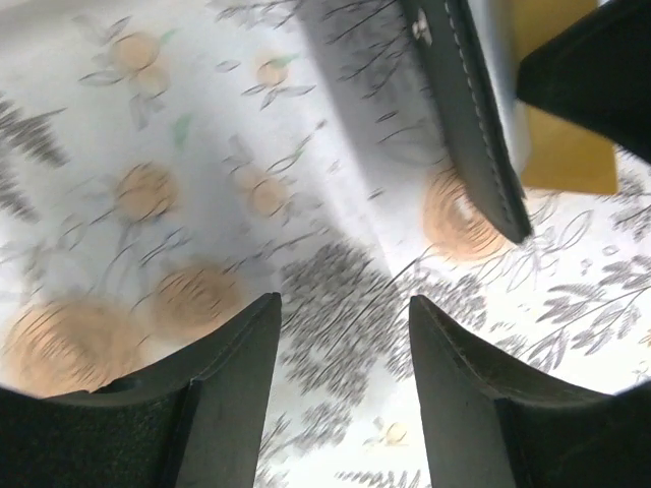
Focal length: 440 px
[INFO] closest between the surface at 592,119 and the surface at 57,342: the surface at 592,119
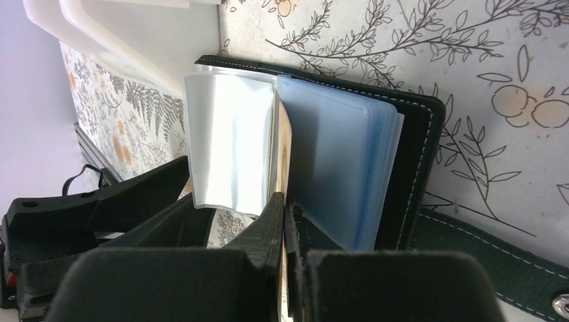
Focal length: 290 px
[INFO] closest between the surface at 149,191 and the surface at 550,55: the surface at 550,55
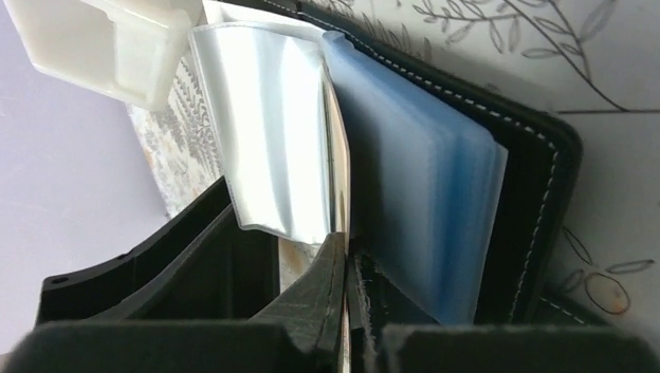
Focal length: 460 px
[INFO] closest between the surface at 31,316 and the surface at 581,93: the surface at 581,93
